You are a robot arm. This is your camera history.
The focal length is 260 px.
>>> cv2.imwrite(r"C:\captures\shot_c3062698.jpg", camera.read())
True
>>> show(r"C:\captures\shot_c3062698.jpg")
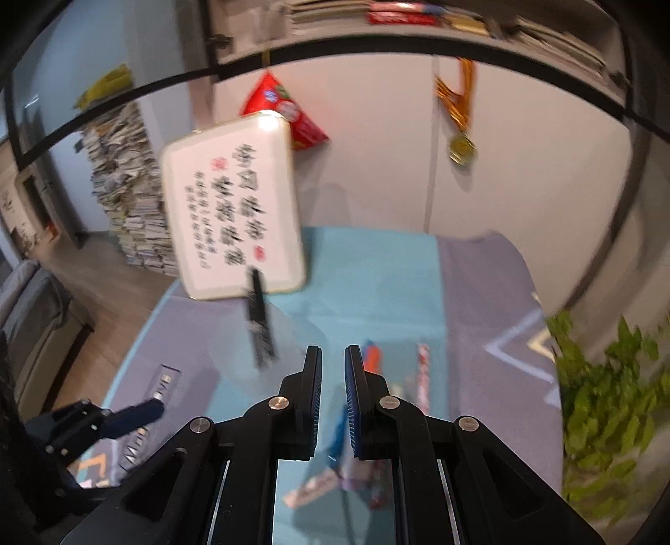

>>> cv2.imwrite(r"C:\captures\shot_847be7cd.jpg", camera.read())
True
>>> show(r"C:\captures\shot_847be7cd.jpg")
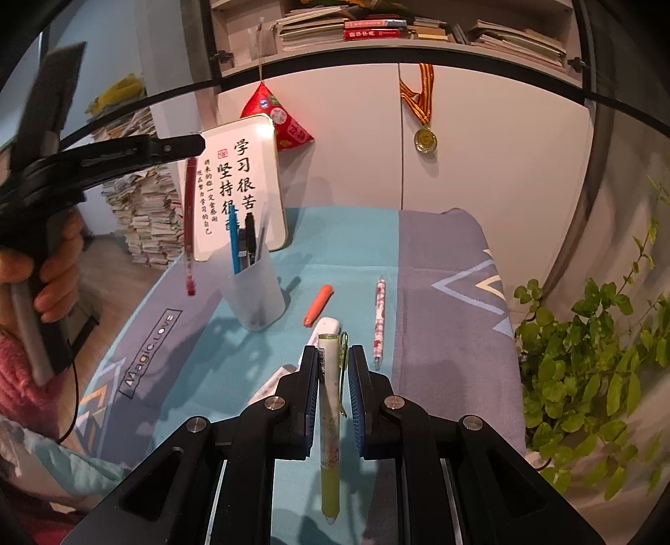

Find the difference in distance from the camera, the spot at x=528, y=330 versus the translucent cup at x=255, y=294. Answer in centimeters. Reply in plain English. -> 17.7 centimetres farther.
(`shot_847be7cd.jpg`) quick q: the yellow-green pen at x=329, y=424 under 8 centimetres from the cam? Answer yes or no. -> no
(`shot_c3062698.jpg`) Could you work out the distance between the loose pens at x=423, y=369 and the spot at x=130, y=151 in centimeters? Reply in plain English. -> Around 117.9 centimetres, point to point.
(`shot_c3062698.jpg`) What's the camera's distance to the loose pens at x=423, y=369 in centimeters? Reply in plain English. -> Close to 25.0 centimetres.
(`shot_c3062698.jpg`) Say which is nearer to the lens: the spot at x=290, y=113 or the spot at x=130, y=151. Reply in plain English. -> Pretty sure it's the spot at x=290, y=113.
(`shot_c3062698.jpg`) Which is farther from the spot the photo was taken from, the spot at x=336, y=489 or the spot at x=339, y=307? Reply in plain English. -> The spot at x=339, y=307 lies farther out.
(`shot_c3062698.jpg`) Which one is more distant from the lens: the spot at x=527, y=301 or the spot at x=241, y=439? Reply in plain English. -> That's the spot at x=527, y=301.
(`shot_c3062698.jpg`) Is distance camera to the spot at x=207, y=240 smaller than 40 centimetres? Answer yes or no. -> yes
